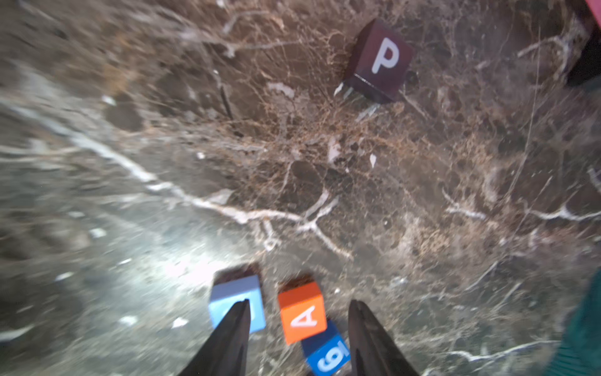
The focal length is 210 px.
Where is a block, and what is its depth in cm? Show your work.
Location: (301, 302)
Edge pixels: (281, 320), (324, 305)
Size in pixels = √((324 − 281)² + (320 − 305)²) = 46 px
True size ≈ 3.0 cm
Depth = focal length × true size ÷ size in pixels = 210 × 3.0 ÷ 46 = 13.7 cm
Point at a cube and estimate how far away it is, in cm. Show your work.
Location: (326, 351)
Edge pixels: (307, 361), (343, 339)
Size in pixels = √((343 − 307)² + (361 − 339)²) = 42 px
True size ≈ 3.0 cm
Depth = focal length × true size ÷ size in pixels = 210 × 3.0 ÷ 42 = 15.0 cm
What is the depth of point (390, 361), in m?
0.061
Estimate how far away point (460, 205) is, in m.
0.180
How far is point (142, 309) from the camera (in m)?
0.128
